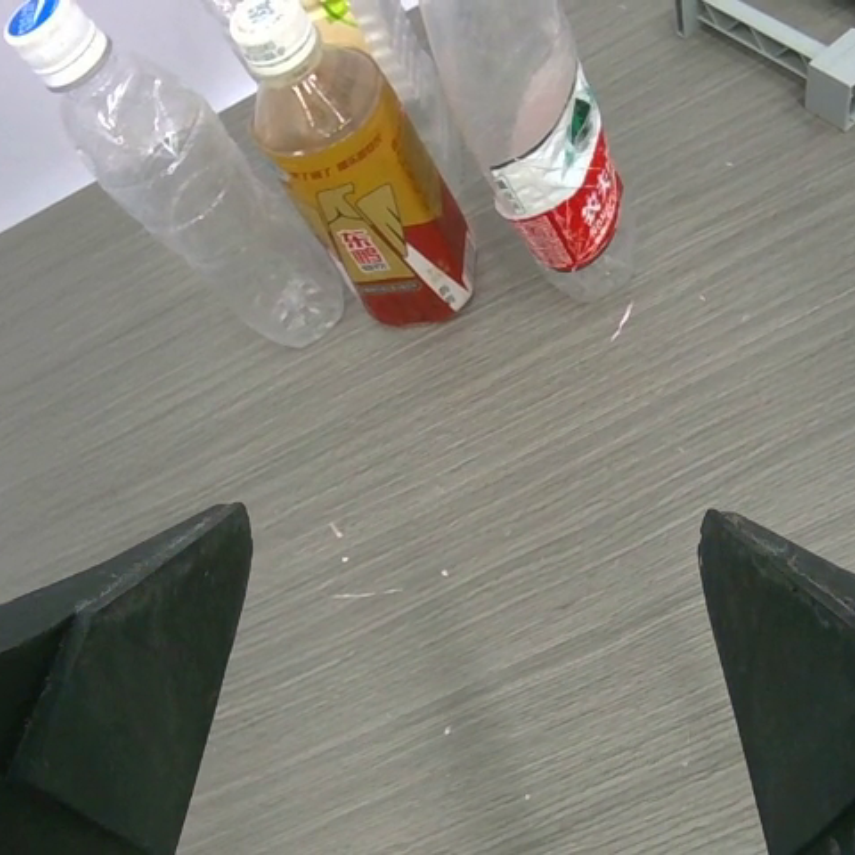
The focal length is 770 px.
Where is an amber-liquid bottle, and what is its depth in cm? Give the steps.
Location: (332, 129)
Edge pixels: (289, 195), (409, 121)
Size in the image = √((409 - 289)² + (195 - 121)²) = 141 px
True size ≈ 6.3 cm
Depth = focal length · true size / size in the image = 770 · 6.3 / 141 = 34.4 cm
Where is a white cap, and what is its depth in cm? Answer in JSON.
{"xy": [54, 34], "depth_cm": 29.2}
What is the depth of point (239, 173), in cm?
36.8
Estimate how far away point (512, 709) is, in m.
0.34
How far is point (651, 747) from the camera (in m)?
0.32
